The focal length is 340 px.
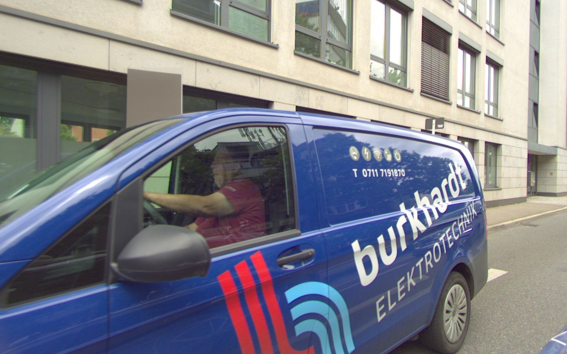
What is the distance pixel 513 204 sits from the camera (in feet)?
50.3

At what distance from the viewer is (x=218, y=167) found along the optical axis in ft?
5.07

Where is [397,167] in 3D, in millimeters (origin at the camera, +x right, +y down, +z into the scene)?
(814, -66, 2429)

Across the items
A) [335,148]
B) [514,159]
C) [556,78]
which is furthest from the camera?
[556,78]

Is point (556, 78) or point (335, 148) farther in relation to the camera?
point (556, 78)

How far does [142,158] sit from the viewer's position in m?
1.49

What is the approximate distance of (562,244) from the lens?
24.4 feet

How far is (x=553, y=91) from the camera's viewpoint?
22.7 meters

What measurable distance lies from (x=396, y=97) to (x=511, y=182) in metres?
10.4

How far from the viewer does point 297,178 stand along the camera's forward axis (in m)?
1.97

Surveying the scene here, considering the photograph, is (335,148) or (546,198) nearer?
(335,148)

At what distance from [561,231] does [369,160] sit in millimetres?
9932

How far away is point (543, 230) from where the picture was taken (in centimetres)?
925

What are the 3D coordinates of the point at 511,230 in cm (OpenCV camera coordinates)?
(625, 142, 924)

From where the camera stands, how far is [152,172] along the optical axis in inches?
49.4

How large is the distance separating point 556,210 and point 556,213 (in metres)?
0.93

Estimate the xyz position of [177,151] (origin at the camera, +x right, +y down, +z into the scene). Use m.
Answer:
(-0.42, -0.10, 1.36)

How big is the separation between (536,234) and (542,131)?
18845 mm

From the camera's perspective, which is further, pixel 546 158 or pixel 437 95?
pixel 546 158

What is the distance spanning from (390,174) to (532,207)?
15680 millimetres

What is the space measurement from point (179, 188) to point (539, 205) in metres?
18.5

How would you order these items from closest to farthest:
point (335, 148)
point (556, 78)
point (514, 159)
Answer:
1. point (335, 148)
2. point (514, 159)
3. point (556, 78)

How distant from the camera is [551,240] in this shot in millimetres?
7850
